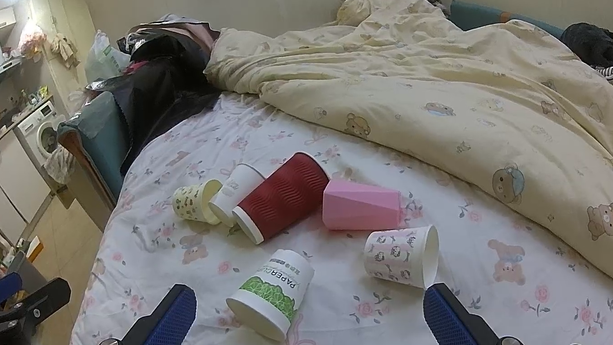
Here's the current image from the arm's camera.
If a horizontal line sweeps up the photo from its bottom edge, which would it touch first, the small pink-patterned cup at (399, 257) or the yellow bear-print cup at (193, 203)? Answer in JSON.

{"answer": "the small pink-patterned cup"}

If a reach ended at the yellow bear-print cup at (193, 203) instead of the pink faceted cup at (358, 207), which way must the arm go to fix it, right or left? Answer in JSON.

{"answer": "right"}

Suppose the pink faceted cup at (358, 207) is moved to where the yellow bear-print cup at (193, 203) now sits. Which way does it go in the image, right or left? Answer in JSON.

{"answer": "left"}

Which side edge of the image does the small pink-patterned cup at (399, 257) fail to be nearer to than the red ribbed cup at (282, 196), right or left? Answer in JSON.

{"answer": "left"}

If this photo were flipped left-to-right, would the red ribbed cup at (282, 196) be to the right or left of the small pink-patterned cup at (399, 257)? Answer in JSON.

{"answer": "right"}

